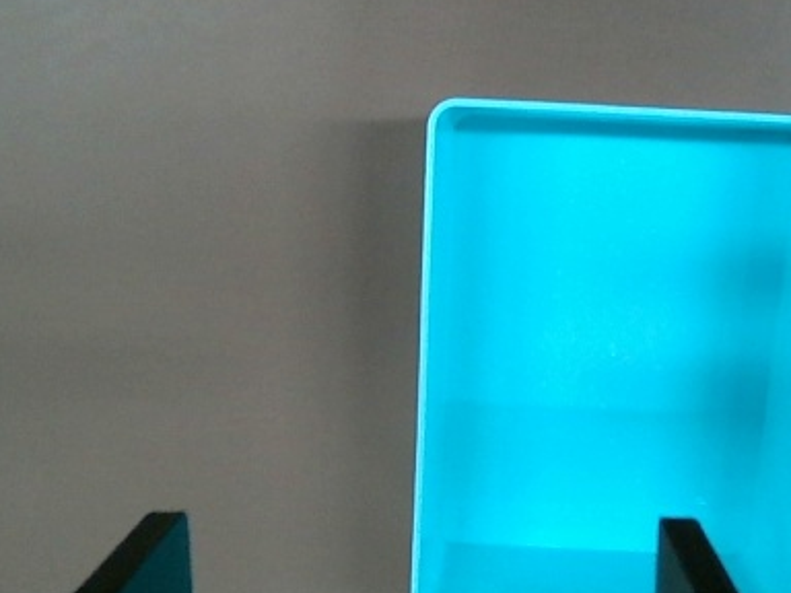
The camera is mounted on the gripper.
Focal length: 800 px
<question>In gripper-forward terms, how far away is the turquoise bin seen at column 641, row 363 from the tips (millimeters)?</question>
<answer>roughly 351 mm</answer>
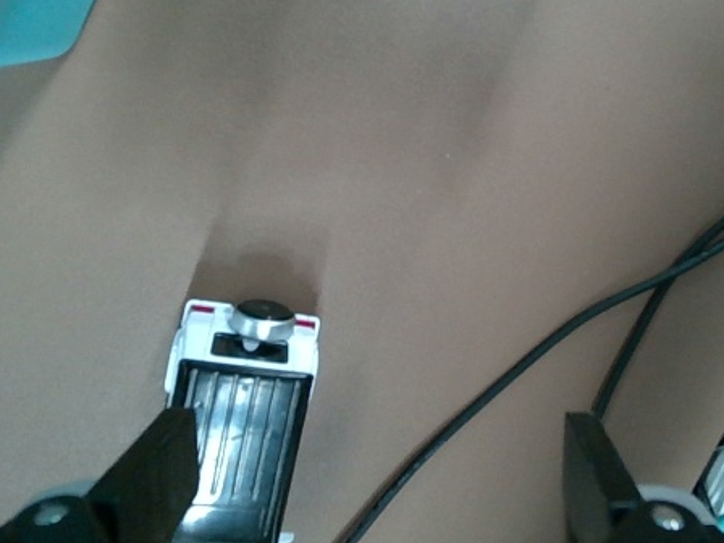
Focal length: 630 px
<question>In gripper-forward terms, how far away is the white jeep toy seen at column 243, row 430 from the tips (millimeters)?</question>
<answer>roughly 57 mm</answer>
